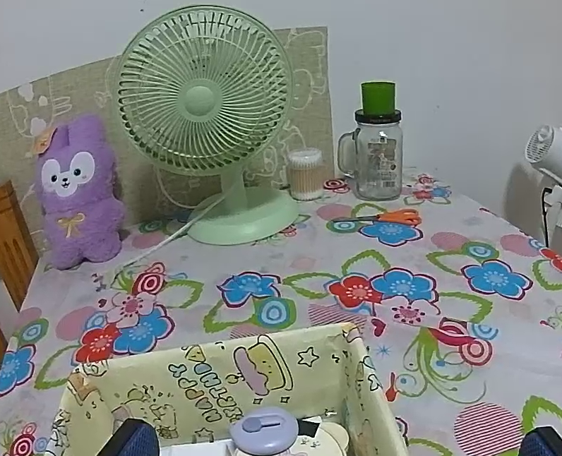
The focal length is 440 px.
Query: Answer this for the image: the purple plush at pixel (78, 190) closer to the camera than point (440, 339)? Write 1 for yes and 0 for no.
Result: 0
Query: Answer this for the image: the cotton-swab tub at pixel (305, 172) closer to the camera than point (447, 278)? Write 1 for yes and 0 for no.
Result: 0
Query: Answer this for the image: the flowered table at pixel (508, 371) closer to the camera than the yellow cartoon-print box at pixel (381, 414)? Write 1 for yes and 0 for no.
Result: 0
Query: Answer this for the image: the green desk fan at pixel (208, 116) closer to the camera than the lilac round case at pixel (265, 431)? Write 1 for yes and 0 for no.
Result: 0
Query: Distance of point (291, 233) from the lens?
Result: About 611 millimetres
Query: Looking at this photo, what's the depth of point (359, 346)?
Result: About 249 millimetres
